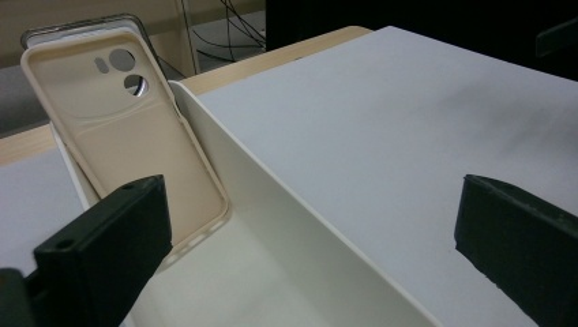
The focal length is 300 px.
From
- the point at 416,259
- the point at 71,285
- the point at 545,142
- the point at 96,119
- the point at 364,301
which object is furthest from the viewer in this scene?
the point at 545,142

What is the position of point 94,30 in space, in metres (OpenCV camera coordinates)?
(-0.145, -0.099, 0.218)

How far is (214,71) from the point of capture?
20.69 inches

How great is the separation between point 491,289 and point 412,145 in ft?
0.574

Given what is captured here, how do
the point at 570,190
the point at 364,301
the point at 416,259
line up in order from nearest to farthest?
the point at 364,301
the point at 416,259
the point at 570,190

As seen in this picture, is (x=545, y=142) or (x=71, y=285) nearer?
(x=71, y=285)

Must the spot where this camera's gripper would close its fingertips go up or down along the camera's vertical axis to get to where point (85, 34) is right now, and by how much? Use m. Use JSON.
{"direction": "up", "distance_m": 0.102}

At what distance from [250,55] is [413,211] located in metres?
1.970

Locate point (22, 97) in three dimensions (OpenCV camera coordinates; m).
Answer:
(-1.477, -0.367, 1.628)

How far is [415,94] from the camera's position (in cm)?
44.2

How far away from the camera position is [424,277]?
230 millimetres

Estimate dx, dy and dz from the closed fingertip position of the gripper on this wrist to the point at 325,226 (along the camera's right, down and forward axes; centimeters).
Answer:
(0.9, 2.5, 3.7)

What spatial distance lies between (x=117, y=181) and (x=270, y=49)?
1.559 metres

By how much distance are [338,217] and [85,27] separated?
251mm

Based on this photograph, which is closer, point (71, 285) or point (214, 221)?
point (71, 285)

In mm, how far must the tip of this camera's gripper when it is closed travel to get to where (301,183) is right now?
189

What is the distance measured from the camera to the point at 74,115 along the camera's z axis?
0.674 ft

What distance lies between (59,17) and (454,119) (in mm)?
1537

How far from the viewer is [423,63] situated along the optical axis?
1.718 ft

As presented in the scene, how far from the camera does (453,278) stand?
230 mm

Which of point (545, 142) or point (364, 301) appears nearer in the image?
point (364, 301)

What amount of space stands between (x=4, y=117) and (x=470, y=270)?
6.702 ft

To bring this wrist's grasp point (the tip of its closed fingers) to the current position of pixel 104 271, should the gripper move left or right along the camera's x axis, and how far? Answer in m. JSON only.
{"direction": "left", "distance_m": 0.048}

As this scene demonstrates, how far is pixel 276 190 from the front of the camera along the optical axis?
0.177 metres

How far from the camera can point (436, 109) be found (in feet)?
1.358

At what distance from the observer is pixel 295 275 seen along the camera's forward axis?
21.3 cm

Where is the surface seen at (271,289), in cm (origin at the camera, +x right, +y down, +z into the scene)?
(-1.2, 9.4, 22.0)
